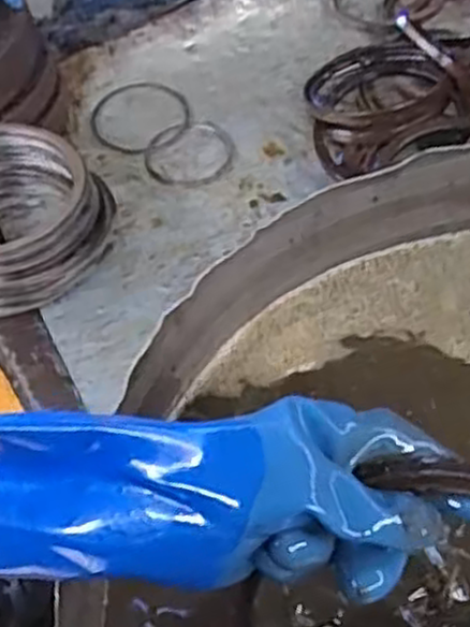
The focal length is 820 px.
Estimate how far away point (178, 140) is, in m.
1.068
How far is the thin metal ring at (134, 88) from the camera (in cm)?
110.3
